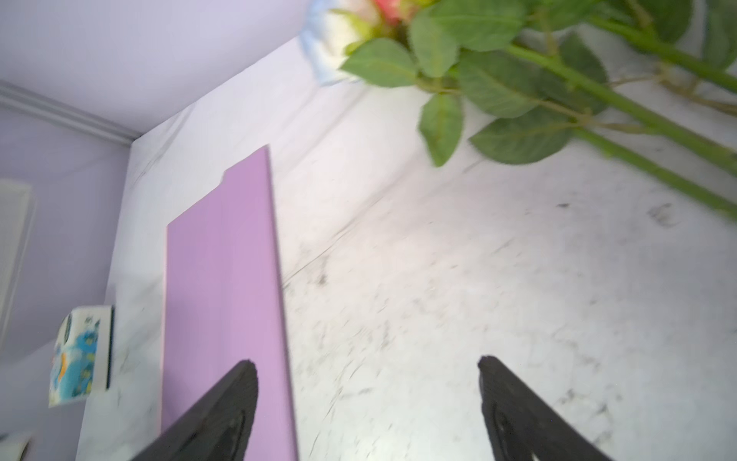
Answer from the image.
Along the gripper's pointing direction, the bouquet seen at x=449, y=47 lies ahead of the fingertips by 125 millimetres.
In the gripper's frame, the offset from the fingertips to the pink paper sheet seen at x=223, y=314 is 158 millimetres to the left, 134 millimetres down and 162 millimetres forward.
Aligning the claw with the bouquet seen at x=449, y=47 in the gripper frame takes 55 millimetres to the right and 107 millimetres up.
